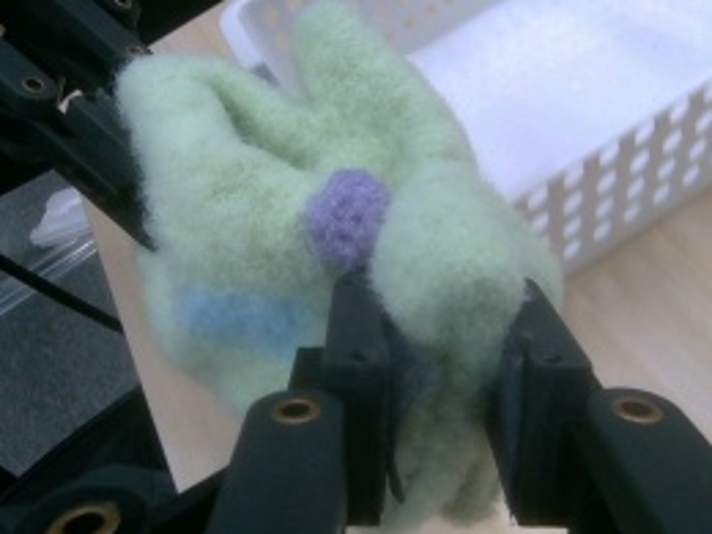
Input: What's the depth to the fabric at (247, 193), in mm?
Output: 91 millimeters
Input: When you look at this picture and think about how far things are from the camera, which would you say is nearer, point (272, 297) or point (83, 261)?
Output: point (272, 297)
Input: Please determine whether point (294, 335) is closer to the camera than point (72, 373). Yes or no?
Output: yes
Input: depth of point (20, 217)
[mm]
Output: 1435 millimeters
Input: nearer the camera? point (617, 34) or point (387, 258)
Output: point (387, 258)
